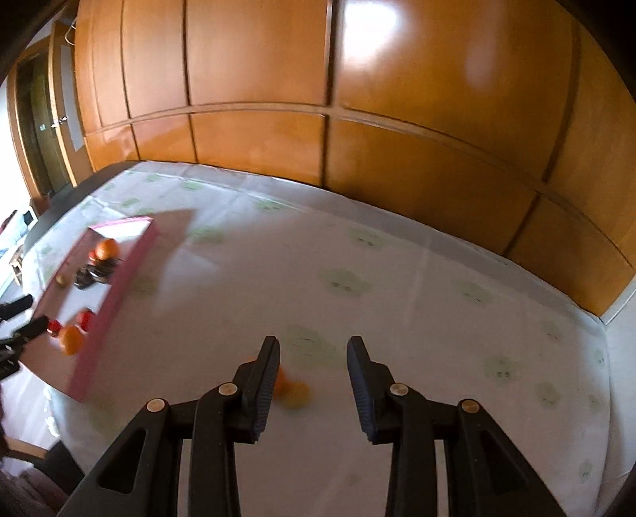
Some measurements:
What distance separates the spot at pixel column 153, row 238 from the camera?

13.1in.

Point to the tray. If it isn't there, say 'not visible'.

column 115, row 294

